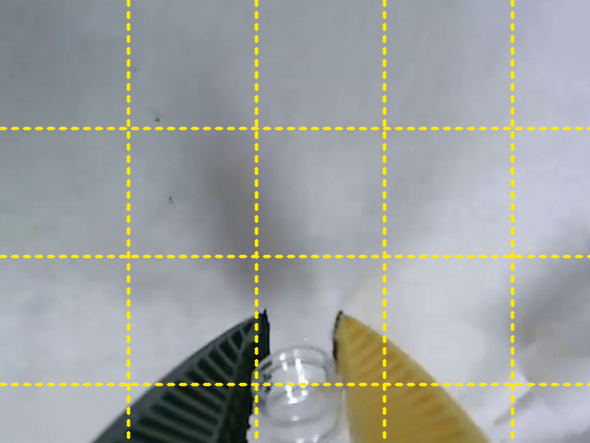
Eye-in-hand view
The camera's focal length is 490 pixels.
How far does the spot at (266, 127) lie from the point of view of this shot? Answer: The spot at (266, 127) appears at a camera distance of 11.8 cm.
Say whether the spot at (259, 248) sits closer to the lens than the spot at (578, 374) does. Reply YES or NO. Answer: YES
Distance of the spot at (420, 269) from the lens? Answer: The distance between the lens and the spot at (420, 269) is 13.7 cm.
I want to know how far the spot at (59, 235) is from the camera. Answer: The range from the camera to the spot at (59, 235) is 12.5 cm.
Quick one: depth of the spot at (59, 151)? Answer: In this image, the depth of the spot at (59, 151) is roughly 11.7 cm.
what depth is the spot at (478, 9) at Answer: From where the picture was taken, the spot at (478, 9) is about 11.2 cm away.
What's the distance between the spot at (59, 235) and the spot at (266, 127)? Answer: The real-world distance between the spot at (59, 235) and the spot at (266, 127) is approximately 5.9 cm.
